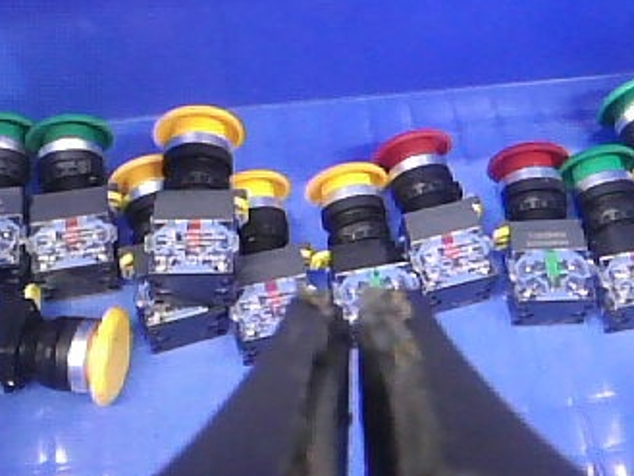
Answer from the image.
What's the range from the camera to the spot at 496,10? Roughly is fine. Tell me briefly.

Roughly 0.43 m.

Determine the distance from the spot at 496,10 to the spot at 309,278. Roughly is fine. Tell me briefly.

~0.15 m

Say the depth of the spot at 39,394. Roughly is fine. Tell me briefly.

I'd say 0.40 m.

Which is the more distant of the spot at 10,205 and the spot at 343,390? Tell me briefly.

I'd go with the spot at 10,205.

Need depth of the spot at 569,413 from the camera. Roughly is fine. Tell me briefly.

The camera is 0.40 m from the spot at 569,413.

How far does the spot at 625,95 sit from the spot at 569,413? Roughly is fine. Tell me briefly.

roughly 0.15 m

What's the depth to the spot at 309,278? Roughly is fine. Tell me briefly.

The depth is 0.40 m.

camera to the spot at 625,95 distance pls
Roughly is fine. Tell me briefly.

Somewhere near 0.44 m.

